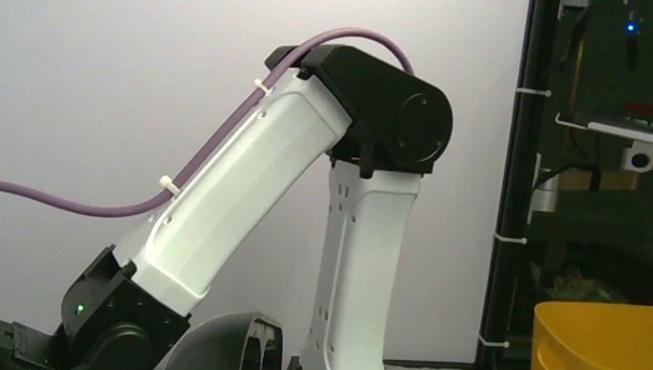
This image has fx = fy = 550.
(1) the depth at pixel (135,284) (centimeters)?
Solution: I'd say 32.7 centimeters.
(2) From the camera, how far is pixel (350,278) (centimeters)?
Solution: 41.9 centimeters from the camera.
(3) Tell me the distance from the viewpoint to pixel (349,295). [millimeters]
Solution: Pixel (349,295) sits about 422 millimeters away.
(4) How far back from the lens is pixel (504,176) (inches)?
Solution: That's 30.0 inches.
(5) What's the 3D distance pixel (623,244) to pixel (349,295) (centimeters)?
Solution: About 269.3 centimeters apart.
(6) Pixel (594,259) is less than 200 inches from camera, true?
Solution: Yes
